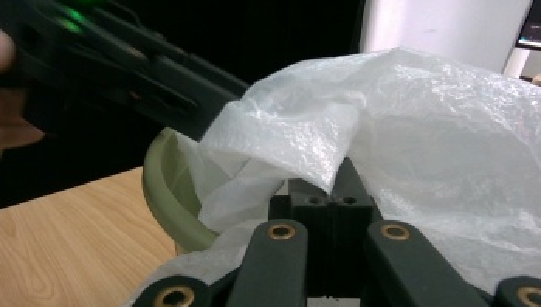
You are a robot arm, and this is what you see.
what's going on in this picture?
a black gripper is up against a thin, whitish plastic bag draped over a green container on a wooden surface, with another black device reaching in from the left.
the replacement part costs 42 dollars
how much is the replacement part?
it costs 42 dollars.
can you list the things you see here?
there's a whitish plastic bag, a green container, a wooden surface, a black gripper, another black device with a green light, and part of a hand.
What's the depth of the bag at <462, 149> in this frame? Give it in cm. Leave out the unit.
12.5
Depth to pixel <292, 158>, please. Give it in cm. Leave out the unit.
10.1
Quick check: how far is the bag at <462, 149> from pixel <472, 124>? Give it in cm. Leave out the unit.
1.0
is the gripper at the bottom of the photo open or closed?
it looks closed, with its tips together at the plastic.
